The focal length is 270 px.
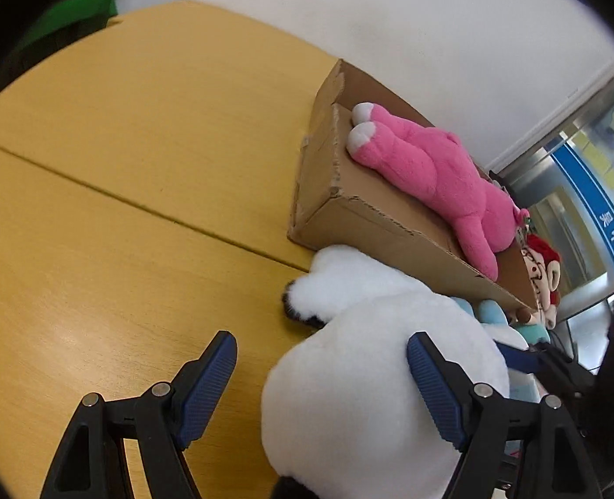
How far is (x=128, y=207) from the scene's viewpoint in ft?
0.551

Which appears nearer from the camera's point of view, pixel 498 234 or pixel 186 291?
pixel 186 291

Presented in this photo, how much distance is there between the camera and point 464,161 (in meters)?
0.317

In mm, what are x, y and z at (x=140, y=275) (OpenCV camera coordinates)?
(-110, 16, 152)

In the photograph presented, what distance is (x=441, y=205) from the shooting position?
35.2 cm

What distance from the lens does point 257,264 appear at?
203 mm

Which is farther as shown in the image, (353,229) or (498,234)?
(498,234)

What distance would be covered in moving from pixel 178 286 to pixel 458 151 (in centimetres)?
37.3

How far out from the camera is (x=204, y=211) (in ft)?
0.660

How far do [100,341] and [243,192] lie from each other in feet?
0.545

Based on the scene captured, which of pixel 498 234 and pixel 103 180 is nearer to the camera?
pixel 103 180

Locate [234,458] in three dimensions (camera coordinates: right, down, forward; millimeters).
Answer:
(-46, 125, 122)

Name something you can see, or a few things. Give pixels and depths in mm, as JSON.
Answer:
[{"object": "pink plush", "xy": [433, 173], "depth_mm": 328}, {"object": "open cardboard box", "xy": [363, 217], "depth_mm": 185}, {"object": "yellow table", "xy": [123, 177], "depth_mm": 175}, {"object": "red-haired doll", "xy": [540, 269], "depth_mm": 539}, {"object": "light blue plush", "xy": [492, 311], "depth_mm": 255}]

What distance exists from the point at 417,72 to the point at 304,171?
28.65 inches

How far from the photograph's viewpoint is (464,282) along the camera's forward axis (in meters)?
0.237

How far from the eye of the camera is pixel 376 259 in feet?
0.726

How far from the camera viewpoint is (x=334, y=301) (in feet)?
0.580

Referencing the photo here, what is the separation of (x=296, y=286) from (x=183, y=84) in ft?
0.956
